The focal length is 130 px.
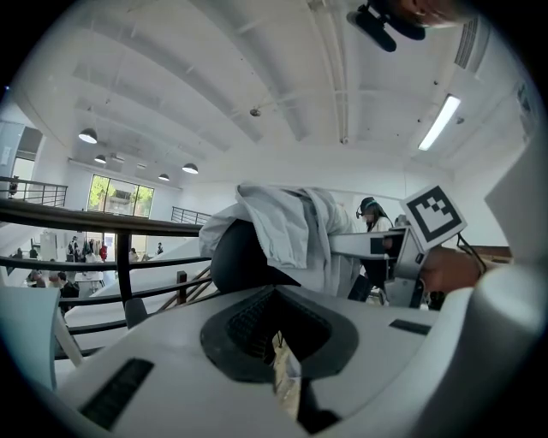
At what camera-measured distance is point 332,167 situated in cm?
278.8

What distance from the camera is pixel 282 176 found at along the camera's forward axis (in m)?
3.457

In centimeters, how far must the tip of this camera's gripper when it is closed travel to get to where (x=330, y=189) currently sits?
310.3

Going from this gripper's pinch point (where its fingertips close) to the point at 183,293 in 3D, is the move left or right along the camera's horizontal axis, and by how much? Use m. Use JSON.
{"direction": "left", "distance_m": 1.650}

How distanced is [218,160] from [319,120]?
4.047 metres

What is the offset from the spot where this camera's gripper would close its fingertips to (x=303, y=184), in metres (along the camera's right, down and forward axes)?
(0.757, -0.963, 3.030)

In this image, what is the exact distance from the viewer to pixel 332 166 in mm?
2789

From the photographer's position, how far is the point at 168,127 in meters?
2.885

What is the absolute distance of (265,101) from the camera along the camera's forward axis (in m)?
2.126

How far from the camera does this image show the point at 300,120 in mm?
2535

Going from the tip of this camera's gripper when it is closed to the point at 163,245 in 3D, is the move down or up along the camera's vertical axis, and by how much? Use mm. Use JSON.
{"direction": "down", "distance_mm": 1369}

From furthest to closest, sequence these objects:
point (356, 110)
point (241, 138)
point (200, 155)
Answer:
point (200, 155) → point (241, 138) → point (356, 110)

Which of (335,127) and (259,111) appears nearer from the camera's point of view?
(259,111)

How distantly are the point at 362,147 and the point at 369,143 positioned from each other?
0.204 m

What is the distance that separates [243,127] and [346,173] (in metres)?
2.973

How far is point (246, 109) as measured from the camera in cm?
253.5

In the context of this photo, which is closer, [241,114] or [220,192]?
[241,114]

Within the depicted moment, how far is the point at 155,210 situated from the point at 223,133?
5.582 m

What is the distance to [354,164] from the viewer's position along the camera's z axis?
8.333 ft

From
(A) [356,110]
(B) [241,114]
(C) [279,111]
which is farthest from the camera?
(B) [241,114]

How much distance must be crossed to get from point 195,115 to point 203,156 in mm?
2224

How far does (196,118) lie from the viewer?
2.780m

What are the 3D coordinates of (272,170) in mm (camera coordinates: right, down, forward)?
(-12, -1447, 3607)

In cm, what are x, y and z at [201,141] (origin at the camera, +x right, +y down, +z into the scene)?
(-249.6, -276.3, 376.8)

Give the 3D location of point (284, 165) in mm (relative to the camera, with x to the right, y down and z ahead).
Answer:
(321, -1527, 3415)

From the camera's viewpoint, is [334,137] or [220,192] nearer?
[334,137]

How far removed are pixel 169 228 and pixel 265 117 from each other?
3.451 meters
